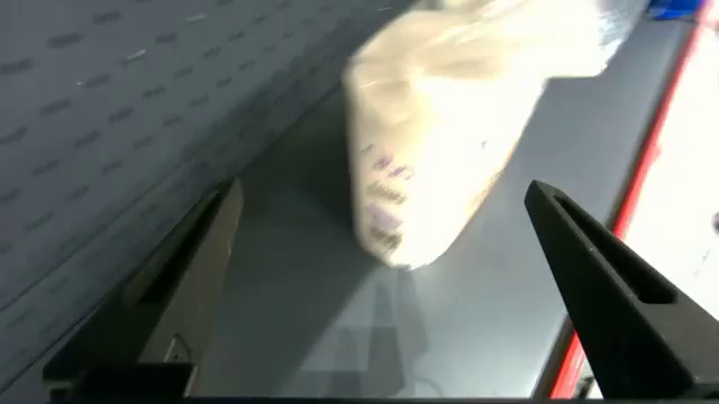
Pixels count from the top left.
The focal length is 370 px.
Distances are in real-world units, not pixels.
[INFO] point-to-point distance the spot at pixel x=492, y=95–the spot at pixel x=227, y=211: 11.6 cm
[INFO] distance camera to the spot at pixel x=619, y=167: 30.4 cm
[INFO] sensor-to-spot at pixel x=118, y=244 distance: 28.3 cm
